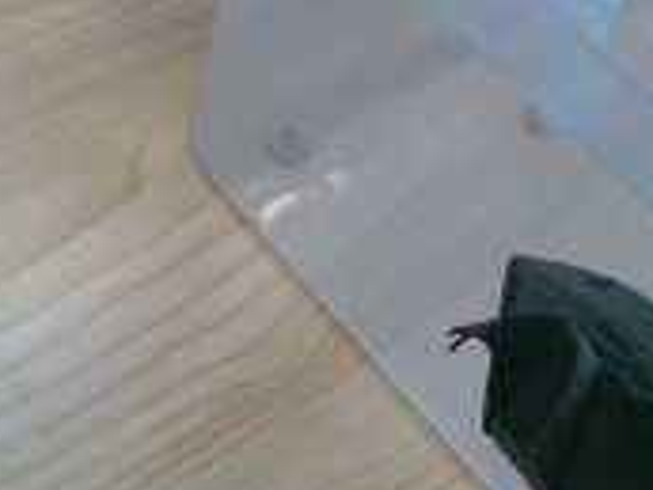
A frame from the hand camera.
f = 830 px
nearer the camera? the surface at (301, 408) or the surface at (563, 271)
surface at (563, 271)
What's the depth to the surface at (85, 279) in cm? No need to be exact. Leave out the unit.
20
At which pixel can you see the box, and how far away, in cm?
(427, 157), 17 cm
